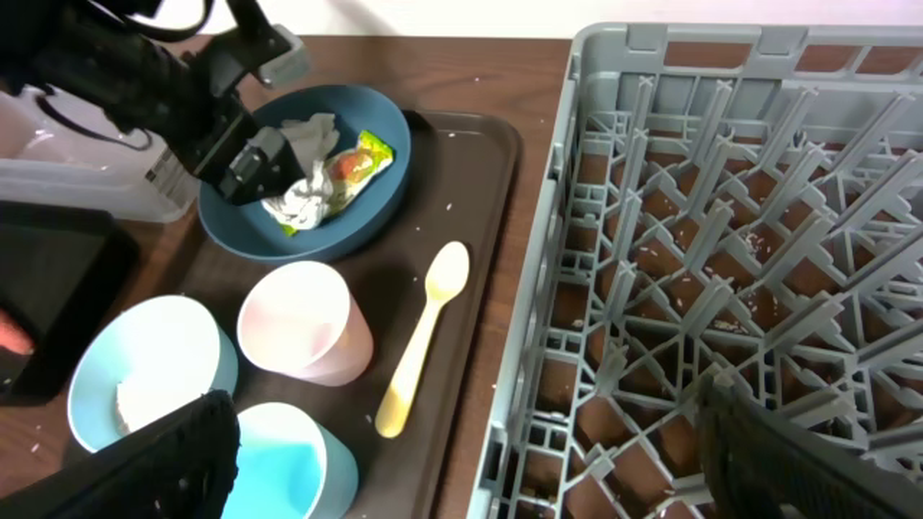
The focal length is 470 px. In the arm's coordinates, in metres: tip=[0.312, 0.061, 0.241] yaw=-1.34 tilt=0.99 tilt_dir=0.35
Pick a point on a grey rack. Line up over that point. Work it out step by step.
Grey rack: pixel (802, 244)
Spot straight below the gripper: (523, 505)
Error right in the image ≈ 0.190 m
Error up in the image ≈ 0.143 m
Image right, in the arm's axes = (cos(yaw), sin(yaw)) = (cos(-1.34), sin(-1.34)) = (0.229, -0.973)
Image up, in the arm's axes = (-sin(yaw), cos(yaw)) = (0.973, 0.229)
Move = error right · image right + error up · image up = 0.190 · (0.229, -0.973) + 0.143 · (0.973, 0.229) = (0.183, -0.152) m
New position = tip + move = (0.312, 0.061) + (0.183, -0.152) = (0.495, -0.091) m
Distance to move = √(0.183² + (-0.152)²) = 0.238 m
Lined up before moving (within 0.02 m)? 0.238 ≥ 0.02, so no
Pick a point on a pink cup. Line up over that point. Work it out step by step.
Pink cup: pixel (303, 329)
Spot straight below the gripper: (523, 505)
Error right in the image ≈ -0.152 m
Error up in the image ≈ 0.114 m
Image right, in the arm's axes = (cos(yaw), sin(yaw)) = (cos(-1.34), sin(-1.34)) = (0.229, -0.973)
Image up, in the arm's axes = (-sin(yaw), cos(yaw)) = (0.973, 0.229)
Move = error right · image right + error up · image up = -0.152 · (0.229, -0.973) + 0.114 · (0.973, 0.229) = (0.076, 0.174) m
New position = tip + move = (0.312, 0.061) + (0.076, 0.174) = (0.388, 0.235) m
Distance to move = √(0.076² + 0.174²) = 0.190 m
Lined up before moving (within 0.02 m)? 0.190 ≥ 0.02, so no
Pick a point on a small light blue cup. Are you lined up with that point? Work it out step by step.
Small light blue cup: pixel (296, 482)
Spot straight below the gripper: (523, 505)
Error right in the image ≈ -0.158 m
Error up in the image ≈ 0.014 m
Image right, in the arm's axes = (cos(yaw), sin(yaw)) = (cos(-1.34), sin(-1.34)) = (0.229, -0.973)
Image up, in the arm's axes = (-sin(yaw), cos(yaw)) = (0.973, 0.229)
Move = error right · image right + error up · image up = -0.158 · (0.229, -0.973) + 0.014 · (0.973, 0.229) = (-0.023, 0.157) m
New position = tip + move = (0.312, 0.061) + (-0.023, 0.157) = (0.289, 0.218) m
Distance to move = √((-0.023)² + 0.157²) = 0.159 m
Lined up (within 0.02 m)? 0.159 ≥ 0.02, so no
